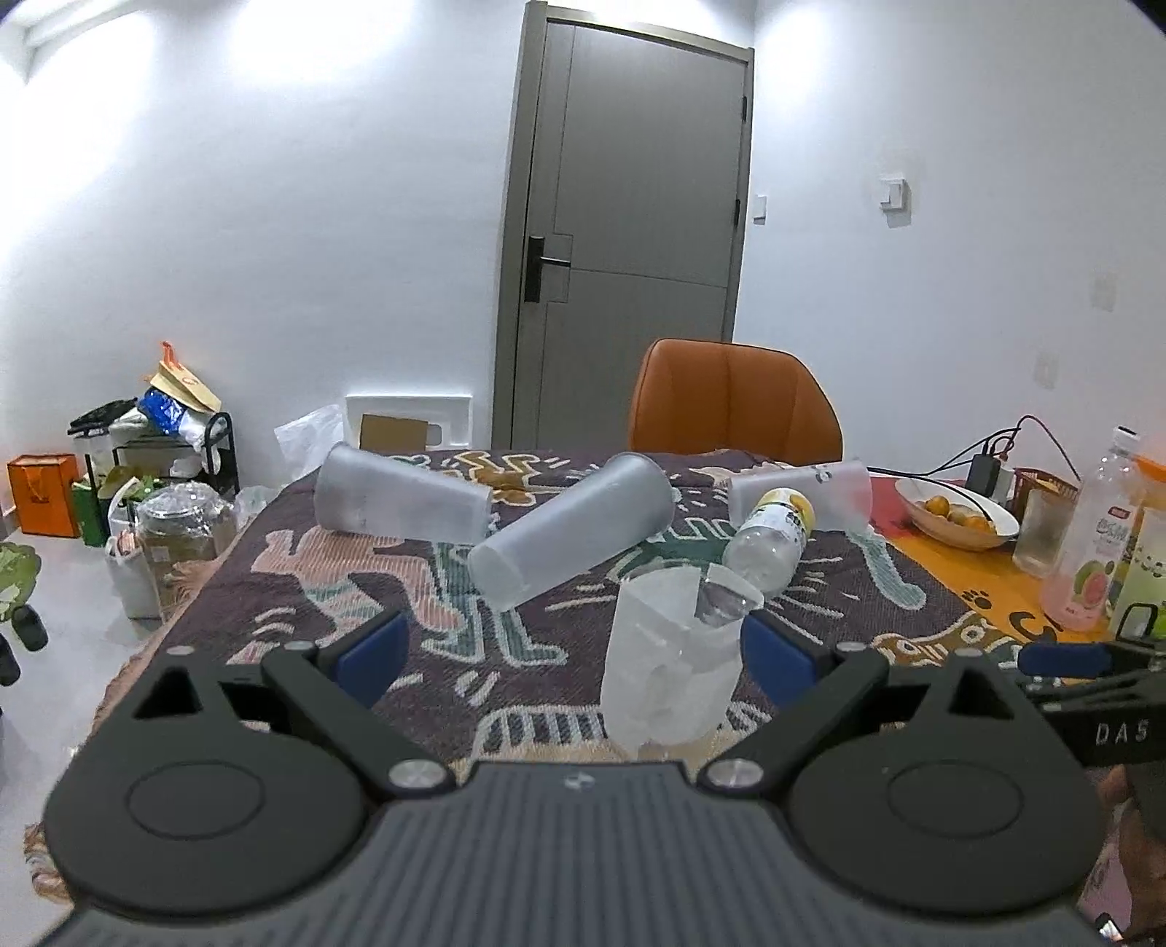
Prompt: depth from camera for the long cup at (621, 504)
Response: 45.3 centimeters

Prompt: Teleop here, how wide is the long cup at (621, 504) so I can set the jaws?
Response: 6.4 centimeters

